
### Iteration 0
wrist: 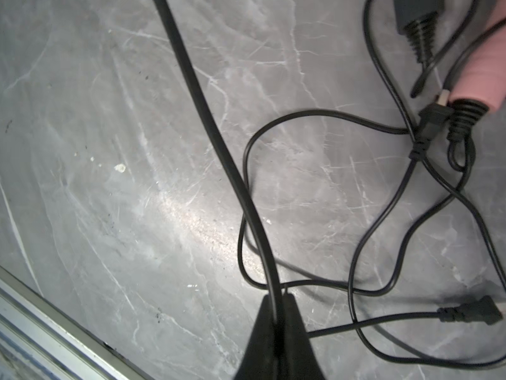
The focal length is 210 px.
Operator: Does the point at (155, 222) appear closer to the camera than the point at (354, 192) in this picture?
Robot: No
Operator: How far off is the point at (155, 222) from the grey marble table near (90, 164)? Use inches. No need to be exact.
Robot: Best guess: 4 in.
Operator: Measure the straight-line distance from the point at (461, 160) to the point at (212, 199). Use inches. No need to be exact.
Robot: The distance is about 10 in.
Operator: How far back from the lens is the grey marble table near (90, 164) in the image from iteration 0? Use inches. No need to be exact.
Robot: The depth is 11 in.

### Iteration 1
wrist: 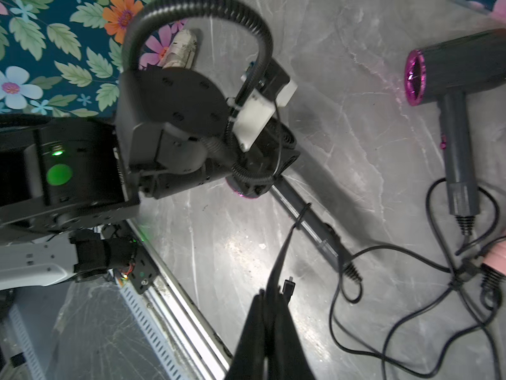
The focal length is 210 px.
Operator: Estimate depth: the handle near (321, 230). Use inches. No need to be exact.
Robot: Looks like 12 in.
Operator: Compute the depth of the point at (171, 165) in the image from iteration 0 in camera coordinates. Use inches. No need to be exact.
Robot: 10 in.

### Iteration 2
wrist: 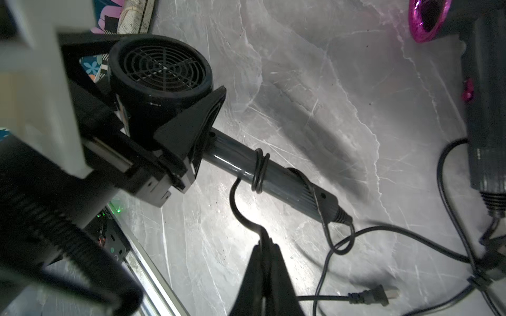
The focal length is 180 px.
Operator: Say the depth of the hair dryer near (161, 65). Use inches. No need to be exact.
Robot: Estimated at 5 in.
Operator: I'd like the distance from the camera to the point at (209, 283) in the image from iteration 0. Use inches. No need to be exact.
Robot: It's about 10 in away.
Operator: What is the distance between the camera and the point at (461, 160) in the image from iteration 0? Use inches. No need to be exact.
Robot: Estimated at 7 in.

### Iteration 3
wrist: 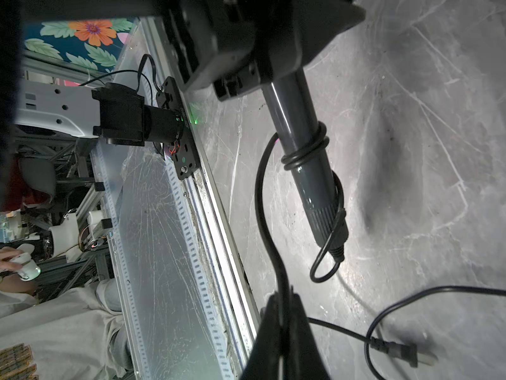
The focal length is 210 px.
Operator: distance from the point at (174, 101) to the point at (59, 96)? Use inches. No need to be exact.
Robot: Best guess: 7 in.
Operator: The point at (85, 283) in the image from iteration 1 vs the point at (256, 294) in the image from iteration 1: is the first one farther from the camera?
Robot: Yes
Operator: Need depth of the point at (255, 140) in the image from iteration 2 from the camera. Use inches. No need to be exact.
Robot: It's roughly 12 in from the lens.
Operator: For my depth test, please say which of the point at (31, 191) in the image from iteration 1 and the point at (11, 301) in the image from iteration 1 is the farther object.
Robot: The point at (11, 301) in the image from iteration 1 sits farther back.
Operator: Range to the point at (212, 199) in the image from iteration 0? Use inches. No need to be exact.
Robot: I'd say 9 in.
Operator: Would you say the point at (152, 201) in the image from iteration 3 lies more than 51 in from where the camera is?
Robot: No
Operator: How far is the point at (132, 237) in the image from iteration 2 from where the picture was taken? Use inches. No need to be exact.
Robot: The point at (132, 237) in the image from iteration 2 sits about 15 in away.
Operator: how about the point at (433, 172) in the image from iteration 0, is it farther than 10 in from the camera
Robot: No
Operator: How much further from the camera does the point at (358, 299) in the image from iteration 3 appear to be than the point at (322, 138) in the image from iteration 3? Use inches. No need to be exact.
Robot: That's about 3 in.
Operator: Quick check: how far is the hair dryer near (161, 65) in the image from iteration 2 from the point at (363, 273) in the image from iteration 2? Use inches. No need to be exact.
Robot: approx 13 in
